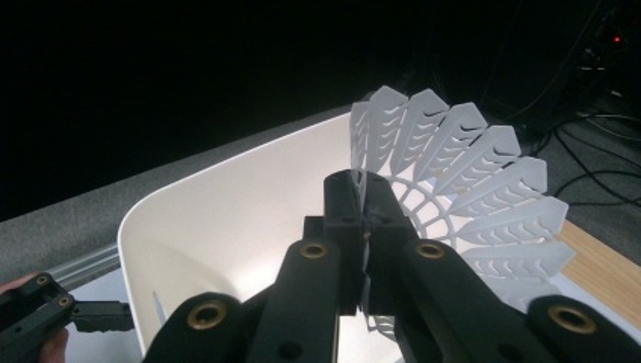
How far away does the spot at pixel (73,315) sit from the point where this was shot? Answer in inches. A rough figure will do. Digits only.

8

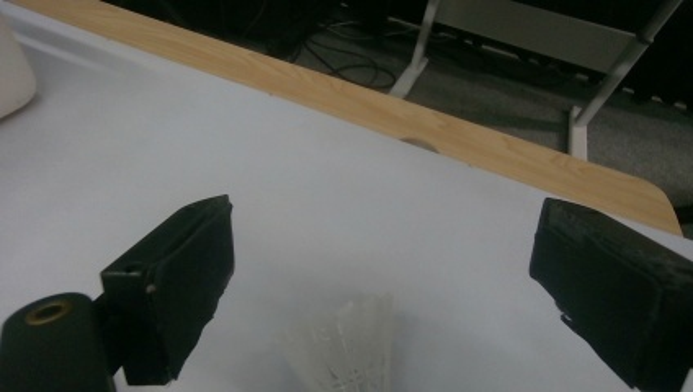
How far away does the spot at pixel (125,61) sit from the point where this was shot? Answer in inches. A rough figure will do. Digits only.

14

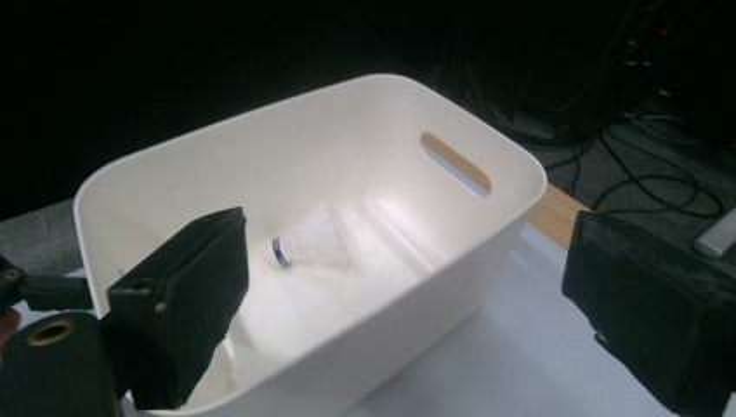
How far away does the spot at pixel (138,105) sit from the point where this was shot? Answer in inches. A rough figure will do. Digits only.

42

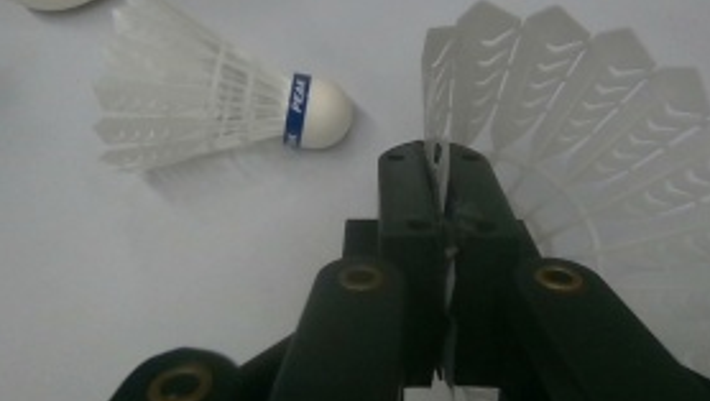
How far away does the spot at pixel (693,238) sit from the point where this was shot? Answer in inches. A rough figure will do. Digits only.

6

